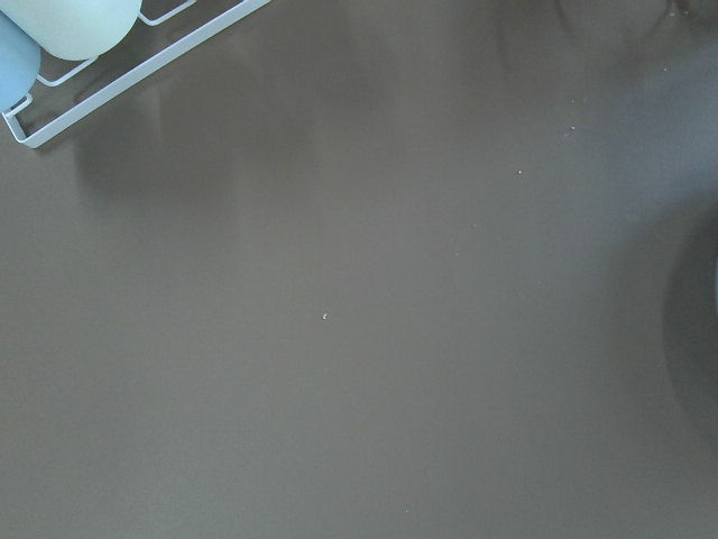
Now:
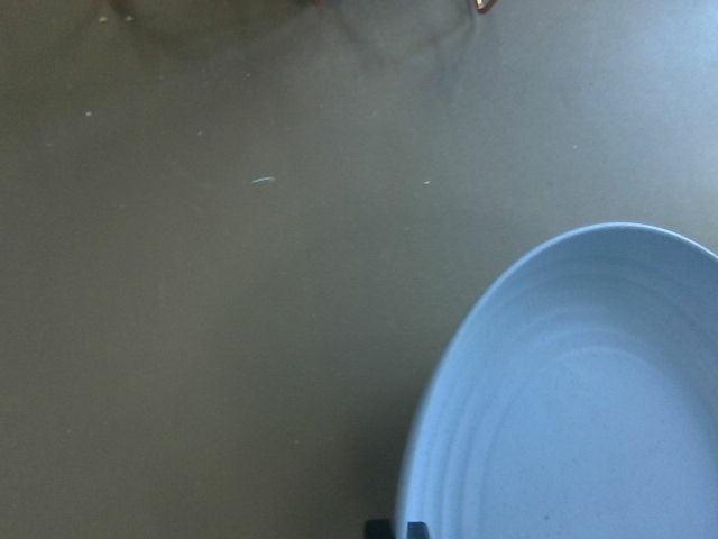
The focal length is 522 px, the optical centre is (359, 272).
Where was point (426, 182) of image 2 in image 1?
out of view
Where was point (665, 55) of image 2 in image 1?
out of view
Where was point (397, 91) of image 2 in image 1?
out of view
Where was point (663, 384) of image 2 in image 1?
out of view
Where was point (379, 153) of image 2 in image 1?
out of view
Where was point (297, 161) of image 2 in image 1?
out of view
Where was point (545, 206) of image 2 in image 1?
out of view
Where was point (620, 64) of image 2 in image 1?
out of view
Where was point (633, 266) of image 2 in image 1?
out of view
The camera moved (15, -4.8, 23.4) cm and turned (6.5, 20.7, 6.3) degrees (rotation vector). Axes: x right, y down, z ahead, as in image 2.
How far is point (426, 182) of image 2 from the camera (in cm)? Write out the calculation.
Match in image 1: out of view, so can't triangulate
Estimated depth ≈ 23.1 cm
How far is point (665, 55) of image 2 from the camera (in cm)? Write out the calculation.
Match in image 1: out of view, so can't triangulate
Estimated depth ≈ 28.8 cm
